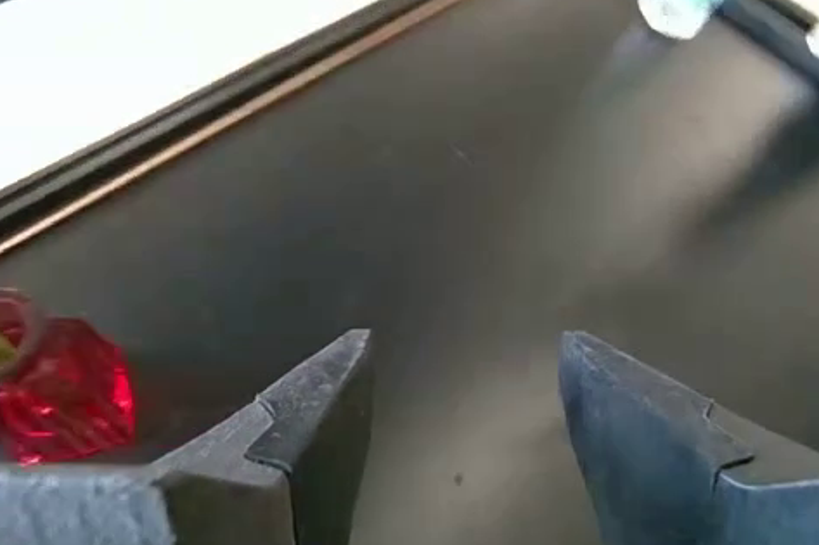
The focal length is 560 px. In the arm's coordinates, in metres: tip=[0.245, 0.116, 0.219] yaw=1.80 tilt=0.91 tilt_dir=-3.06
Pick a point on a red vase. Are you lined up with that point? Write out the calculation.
Red vase: pixel (47, 386)
Spot straight below the gripper: (364, 513)
Offset right in the image: about -0.143 m
Offset up in the image: about 0.037 m
Image right, in the arm's axes = (cos(yaw), sin(yaw)) = (cos(1.80), sin(1.80)) = (-0.227, 0.974)
Image up, in the arm's axes = (-sin(yaw), cos(yaw)) = (-0.974, -0.227)
Move = offset right * image right + offset up * image up = -0.143 * (-0.227, 0.974) + 0.037 * (-0.974, -0.227) = (-0.004, -0.148) m
Goal = tip + move = (0.245, 0.116) + (-0.004, -0.148) = (0.241, -0.032) m
Length of the move = sqrt((-0.004)^2 + (-0.148)^2) = 0.148 m
Lined up (within 0.02 m)? 0.148 >= 0.02, so no
